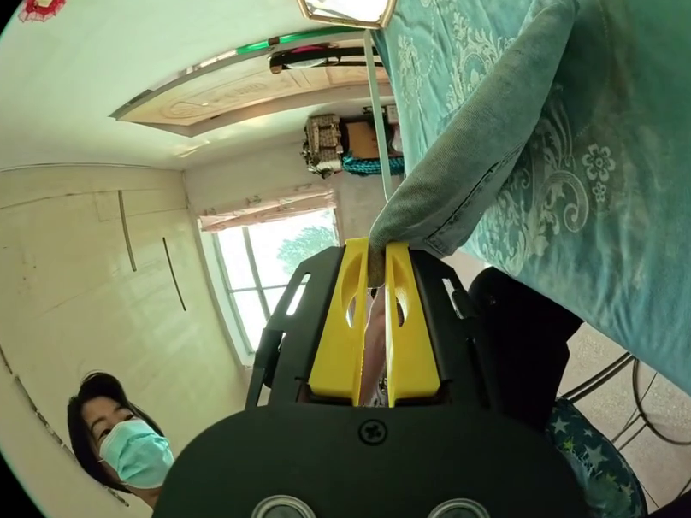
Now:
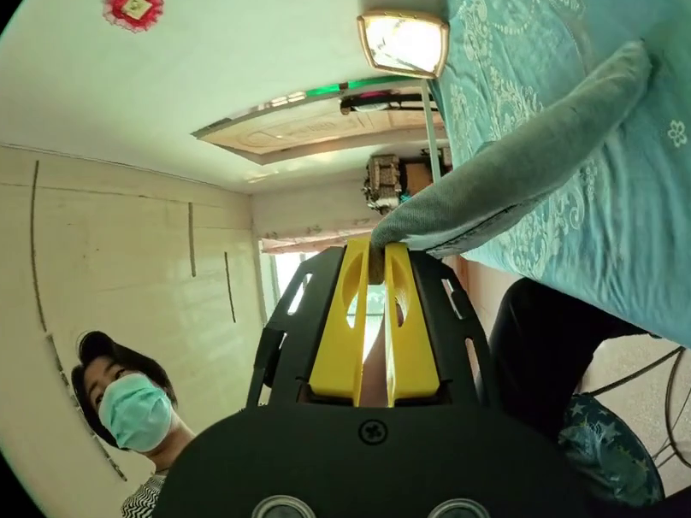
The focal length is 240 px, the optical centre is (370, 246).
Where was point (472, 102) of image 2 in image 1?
[426, 55]
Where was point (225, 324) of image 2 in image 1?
[176, 314]
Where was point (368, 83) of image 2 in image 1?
[301, 37]
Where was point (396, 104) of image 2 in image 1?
[334, 59]
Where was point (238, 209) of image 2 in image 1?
[171, 188]
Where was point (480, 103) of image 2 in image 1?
[436, 56]
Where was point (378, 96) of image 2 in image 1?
[313, 50]
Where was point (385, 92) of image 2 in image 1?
[321, 46]
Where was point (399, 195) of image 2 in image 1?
[341, 157]
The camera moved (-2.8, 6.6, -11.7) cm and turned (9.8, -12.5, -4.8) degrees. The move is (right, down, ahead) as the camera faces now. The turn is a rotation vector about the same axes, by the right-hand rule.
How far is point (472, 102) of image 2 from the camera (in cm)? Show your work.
Match in image 1: (426, 55)
Lens distortion: too large to triangulate
Depth by eye ≈ 69.6 cm
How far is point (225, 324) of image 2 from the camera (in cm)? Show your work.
Match in image 1: (176, 314)
Lens distortion: too large to triangulate
Depth by eye ≈ 310.3 cm
